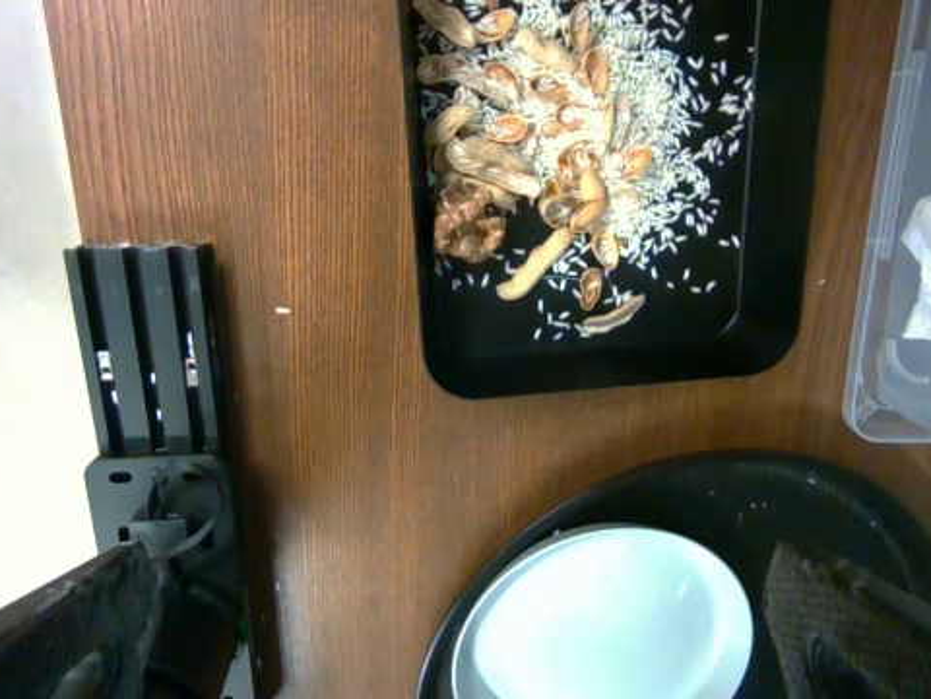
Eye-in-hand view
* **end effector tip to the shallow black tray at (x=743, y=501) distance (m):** 0.334
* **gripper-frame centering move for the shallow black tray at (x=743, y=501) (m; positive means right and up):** (0.167, -0.175)
